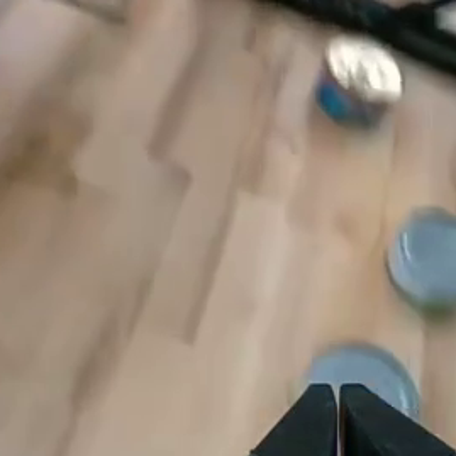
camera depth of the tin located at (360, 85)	53cm
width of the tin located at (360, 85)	8cm
